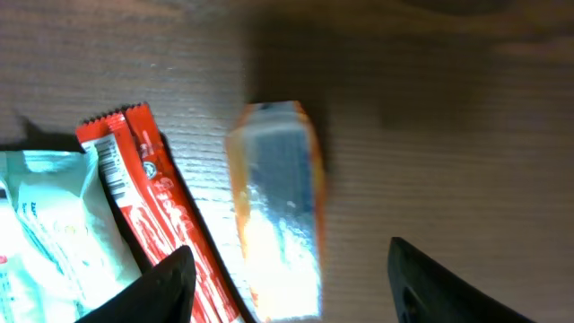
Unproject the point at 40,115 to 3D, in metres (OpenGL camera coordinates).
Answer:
(-0.108, 0.020, -0.128)

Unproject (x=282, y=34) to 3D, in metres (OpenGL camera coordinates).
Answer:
(-0.001, 0.054, -0.125)

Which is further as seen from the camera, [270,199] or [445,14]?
[445,14]

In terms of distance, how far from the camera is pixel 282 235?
0.104 metres

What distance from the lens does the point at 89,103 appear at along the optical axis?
12.8 centimetres

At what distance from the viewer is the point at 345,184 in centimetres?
14.9

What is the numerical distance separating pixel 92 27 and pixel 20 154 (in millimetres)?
62

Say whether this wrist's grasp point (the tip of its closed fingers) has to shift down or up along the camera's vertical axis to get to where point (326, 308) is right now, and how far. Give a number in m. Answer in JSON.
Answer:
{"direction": "down", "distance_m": 0.054}

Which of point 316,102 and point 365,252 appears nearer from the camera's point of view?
point 316,102

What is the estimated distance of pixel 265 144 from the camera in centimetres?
9.8

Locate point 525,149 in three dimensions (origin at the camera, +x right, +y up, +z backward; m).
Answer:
(0.126, 0.006, -0.151)

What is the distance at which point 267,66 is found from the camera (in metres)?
0.129

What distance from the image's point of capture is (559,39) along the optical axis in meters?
0.134

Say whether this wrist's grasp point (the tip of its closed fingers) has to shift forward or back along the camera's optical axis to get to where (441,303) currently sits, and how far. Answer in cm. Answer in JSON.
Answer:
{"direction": "back", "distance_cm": 3.2}

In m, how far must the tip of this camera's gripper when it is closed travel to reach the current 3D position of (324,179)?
0.062

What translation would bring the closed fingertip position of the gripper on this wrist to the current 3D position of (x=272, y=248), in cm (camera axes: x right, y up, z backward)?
(-0.4, 0.3, -1.0)

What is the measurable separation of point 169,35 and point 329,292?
0.519 feet

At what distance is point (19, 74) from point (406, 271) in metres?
0.166

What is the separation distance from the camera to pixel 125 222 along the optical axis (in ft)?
0.476

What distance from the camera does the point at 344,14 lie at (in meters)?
0.125

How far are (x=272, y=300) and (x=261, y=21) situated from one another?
11.3cm

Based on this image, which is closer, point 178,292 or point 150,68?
point 178,292

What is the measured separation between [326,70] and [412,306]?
0.319 ft

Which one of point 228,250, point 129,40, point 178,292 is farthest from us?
point 228,250

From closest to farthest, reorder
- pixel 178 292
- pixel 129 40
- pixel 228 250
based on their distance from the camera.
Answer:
pixel 178 292 → pixel 129 40 → pixel 228 250

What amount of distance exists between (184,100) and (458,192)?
14.8 cm

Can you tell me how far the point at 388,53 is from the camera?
131 millimetres
